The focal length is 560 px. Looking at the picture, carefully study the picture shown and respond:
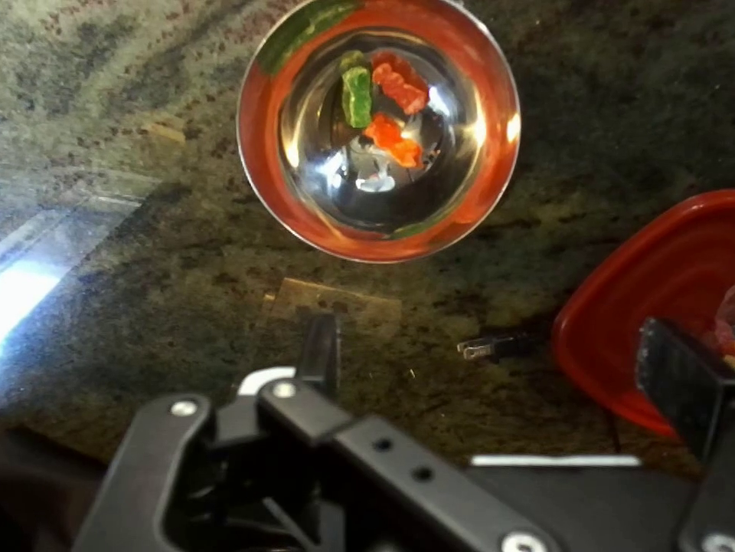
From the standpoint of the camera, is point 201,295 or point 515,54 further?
point 201,295

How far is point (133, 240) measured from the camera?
1.133ft

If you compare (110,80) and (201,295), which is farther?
(201,295)

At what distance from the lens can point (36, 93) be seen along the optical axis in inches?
11.90

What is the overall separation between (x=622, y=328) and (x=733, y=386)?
0.785ft

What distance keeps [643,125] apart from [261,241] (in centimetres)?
22.2

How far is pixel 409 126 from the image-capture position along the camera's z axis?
0.943 ft

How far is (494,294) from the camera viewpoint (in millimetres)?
351

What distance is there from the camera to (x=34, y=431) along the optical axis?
1.438 feet

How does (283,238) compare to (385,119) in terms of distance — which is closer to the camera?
(385,119)

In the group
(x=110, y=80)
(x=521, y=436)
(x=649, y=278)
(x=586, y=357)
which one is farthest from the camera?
(x=521, y=436)

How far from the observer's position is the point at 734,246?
315mm

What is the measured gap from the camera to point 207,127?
306 millimetres

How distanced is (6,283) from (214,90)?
0.197 metres

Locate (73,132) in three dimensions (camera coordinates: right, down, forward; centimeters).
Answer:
(-16.1, -7.9, 31.2)

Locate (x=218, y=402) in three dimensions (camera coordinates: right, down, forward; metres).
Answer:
(-0.108, 0.092, 0.411)

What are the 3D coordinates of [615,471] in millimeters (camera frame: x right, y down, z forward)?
(42, 33, 94)

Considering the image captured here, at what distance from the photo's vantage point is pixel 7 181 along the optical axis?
1.081 ft

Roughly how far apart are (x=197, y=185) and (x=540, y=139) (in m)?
0.192

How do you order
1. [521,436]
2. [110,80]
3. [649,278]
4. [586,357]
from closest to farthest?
1. [110,80]
2. [649,278]
3. [586,357]
4. [521,436]

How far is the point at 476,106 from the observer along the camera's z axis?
10.77 inches

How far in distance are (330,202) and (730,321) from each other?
10.07 inches

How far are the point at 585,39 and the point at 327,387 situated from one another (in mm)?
234
